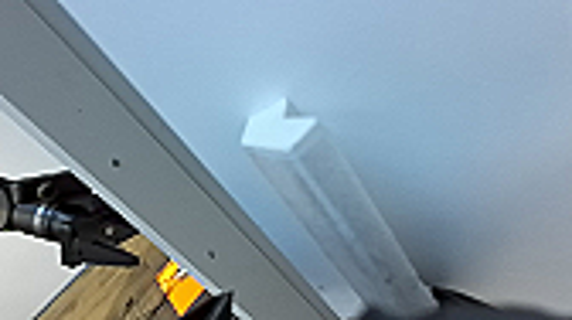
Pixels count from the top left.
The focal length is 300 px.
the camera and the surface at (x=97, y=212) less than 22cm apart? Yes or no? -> no
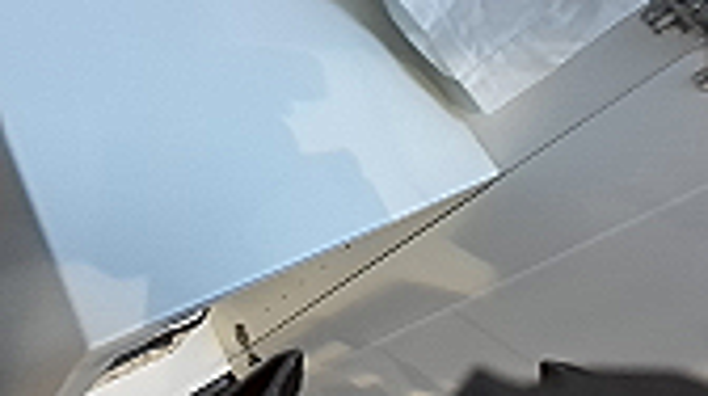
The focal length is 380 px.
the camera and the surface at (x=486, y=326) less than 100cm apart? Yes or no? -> yes
